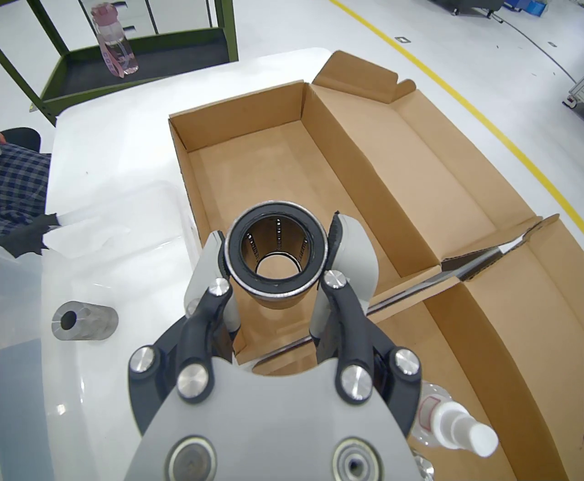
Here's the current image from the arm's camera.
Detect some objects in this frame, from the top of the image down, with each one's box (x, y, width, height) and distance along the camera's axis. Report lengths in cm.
- green metal cart: [0, 0, 238, 125]; 74.2 cm
- pink water bottle: [91, 3, 47, 75]; 69.9 cm
- open cardboard box: [170, 52, 414, 429]; 17.7 cm
- grey metal cylinder: [52, 301, 67, 40]; 20.7 cm
- white spray bottle: [411, 381, 87, 76]; 11.6 cm

